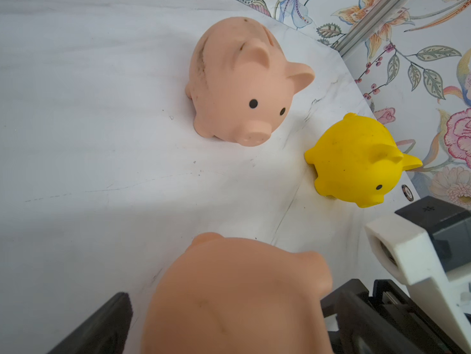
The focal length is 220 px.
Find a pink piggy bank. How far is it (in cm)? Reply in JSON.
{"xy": [245, 82], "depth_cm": 17.6}
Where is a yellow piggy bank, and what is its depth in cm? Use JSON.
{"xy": [356, 156], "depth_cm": 26.2}
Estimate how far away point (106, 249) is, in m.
0.152
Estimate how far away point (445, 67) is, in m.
0.542
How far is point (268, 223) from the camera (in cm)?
24.2
